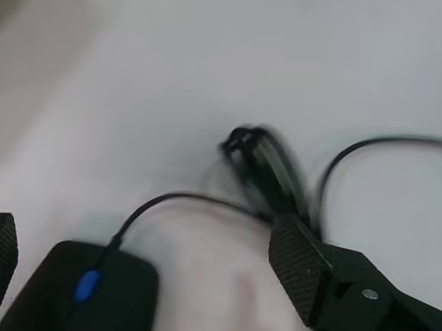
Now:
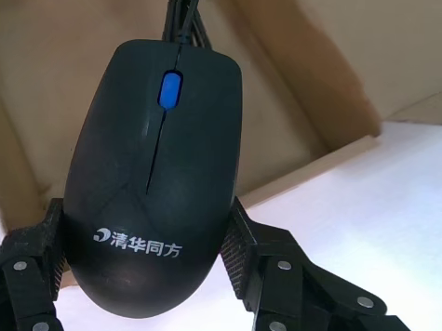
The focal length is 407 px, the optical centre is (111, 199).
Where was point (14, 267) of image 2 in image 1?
on the gripper
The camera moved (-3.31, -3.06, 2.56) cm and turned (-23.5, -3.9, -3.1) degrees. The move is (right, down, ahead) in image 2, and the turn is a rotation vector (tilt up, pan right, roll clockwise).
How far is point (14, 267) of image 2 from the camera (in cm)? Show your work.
Same point in image 1: it moves with the camera, so can't triangulate
Depth by eye ≈ 11.1 cm
